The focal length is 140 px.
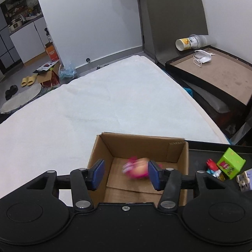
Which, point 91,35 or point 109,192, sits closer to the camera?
point 109,192

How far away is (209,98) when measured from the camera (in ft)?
1.32

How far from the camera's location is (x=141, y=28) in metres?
1.29

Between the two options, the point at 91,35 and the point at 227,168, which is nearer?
the point at 227,168

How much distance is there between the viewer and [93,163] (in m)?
0.23

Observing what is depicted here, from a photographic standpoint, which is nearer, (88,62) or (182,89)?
(182,89)

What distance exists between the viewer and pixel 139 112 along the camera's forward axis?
0.39 meters

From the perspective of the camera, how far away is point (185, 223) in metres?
0.04

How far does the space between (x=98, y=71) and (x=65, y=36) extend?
937mm

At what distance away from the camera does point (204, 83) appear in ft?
1.35

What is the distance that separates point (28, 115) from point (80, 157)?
1.047 ft

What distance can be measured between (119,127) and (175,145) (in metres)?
0.18

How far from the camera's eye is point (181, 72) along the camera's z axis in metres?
0.47

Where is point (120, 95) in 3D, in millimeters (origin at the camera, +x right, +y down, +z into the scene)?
(-19, -93, 439)

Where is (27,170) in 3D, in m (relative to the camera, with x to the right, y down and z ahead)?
(-0.282, 0.127, 0.331)

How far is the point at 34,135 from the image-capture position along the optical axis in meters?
0.40

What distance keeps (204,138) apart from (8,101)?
79.91 inches
